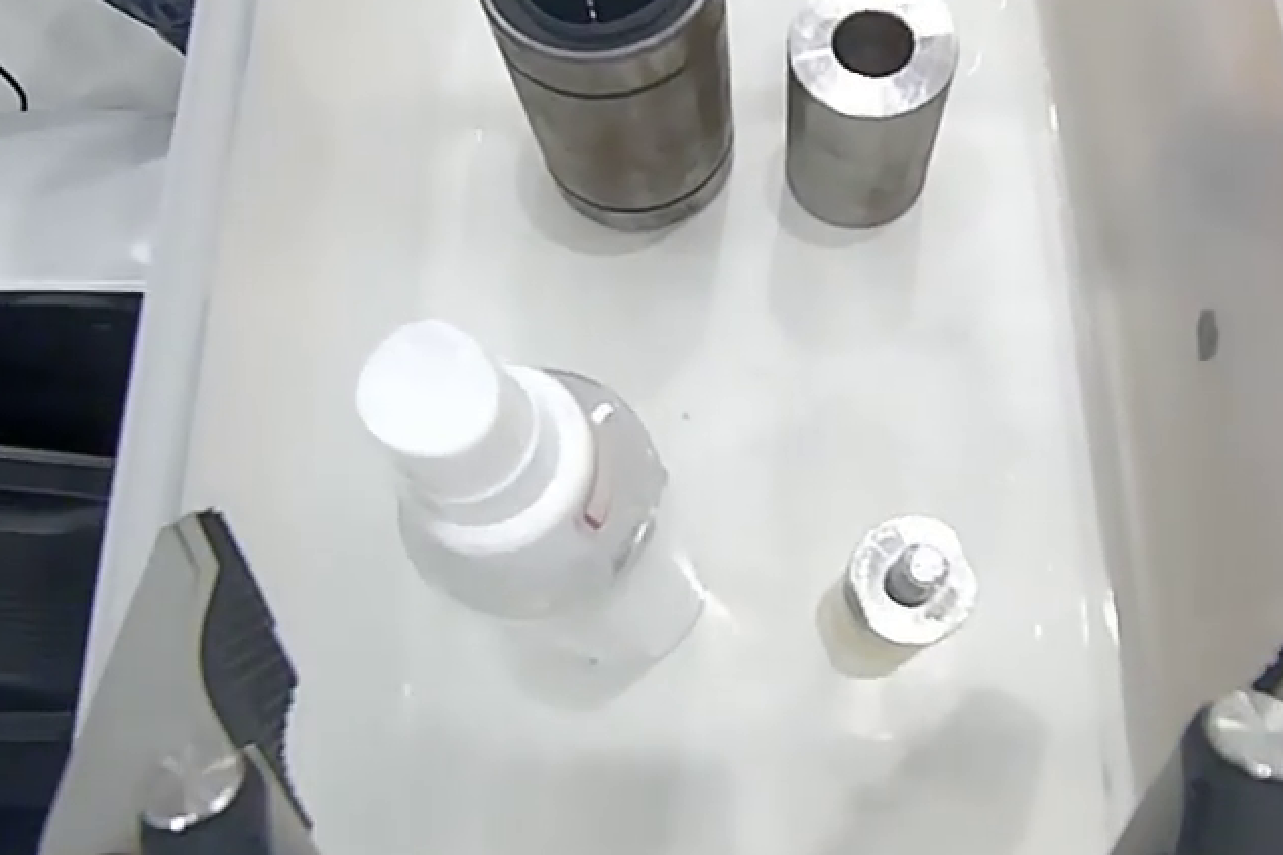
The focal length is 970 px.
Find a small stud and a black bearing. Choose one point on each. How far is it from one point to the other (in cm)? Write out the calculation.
Small stud: at (894, 599), depth ≈ 18.7 cm
Black bearing: at (612, 35), depth ≈ 19.3 cm
Gap across the image ≈ 12.5 cm
Depth gap = 19.3 − 18.7 = 0.6 cm
Total distance = √(gap across the image² + depth gap²) = √(12.5² + 0.6²) = 12.5 cm
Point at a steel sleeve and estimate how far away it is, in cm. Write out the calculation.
Location: (868, 101)
Opposite edges: (789, 97), (946, 102)
Apparent span = √((946 − 789)² + (102 − 97)²) = 157 px
Actual span ≈ 3.5 cm
Distance from the camera = focal length × actual span ÷ apparent span = 970 × 3.5 ÷ 157 = 21.6 cm
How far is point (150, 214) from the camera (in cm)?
52.8
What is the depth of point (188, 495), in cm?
15.0
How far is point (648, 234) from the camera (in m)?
0.260
